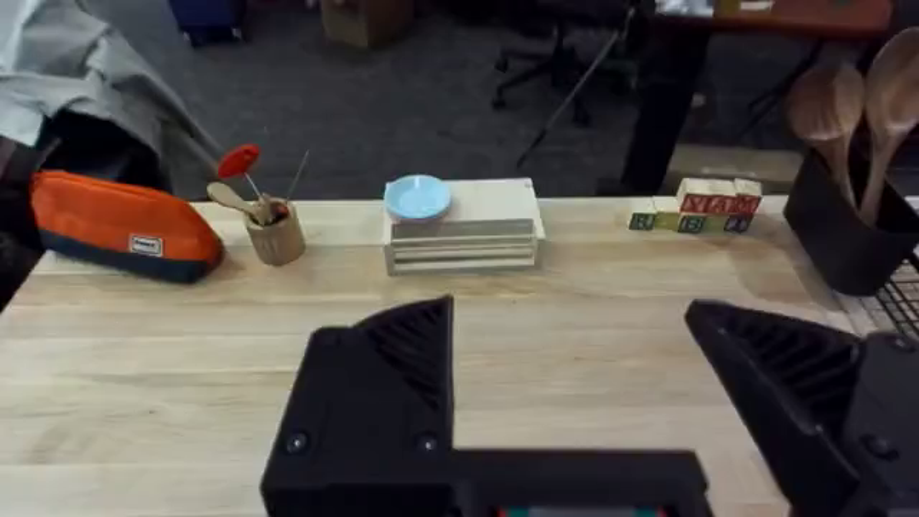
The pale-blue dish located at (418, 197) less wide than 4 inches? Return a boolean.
true
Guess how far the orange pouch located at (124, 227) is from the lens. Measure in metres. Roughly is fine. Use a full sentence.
Measured from the camera, the orange pouch located at (124, 227) is 0.60 metres away.
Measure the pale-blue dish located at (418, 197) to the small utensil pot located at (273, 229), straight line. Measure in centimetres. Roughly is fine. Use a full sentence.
A straight line from the pale-blue dish located at (418, 197) to the small utensil pot located at (273, 229) would be 17 centimetres long.
